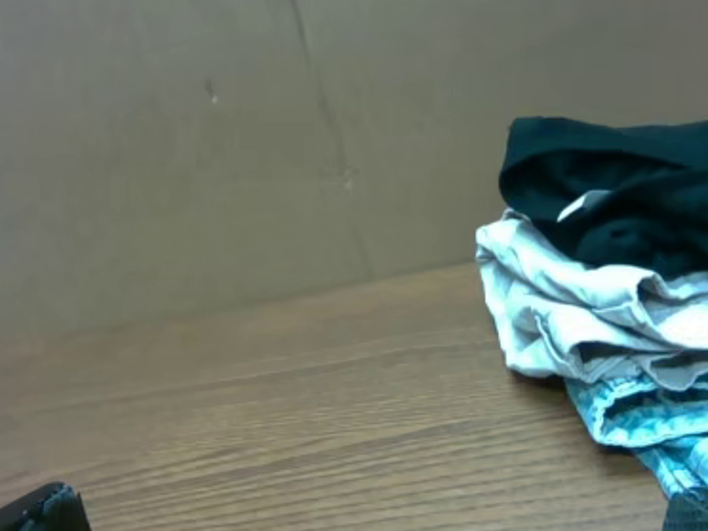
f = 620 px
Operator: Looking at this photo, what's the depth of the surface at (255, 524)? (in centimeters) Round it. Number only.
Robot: 37
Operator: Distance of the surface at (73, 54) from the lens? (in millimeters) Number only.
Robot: 586
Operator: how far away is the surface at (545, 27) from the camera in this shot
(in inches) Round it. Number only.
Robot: 21
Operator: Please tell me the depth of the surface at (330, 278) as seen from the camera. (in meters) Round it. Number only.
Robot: 0.66
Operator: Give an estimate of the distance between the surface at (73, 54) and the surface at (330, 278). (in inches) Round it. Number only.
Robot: 13
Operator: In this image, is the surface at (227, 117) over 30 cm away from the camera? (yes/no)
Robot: yes
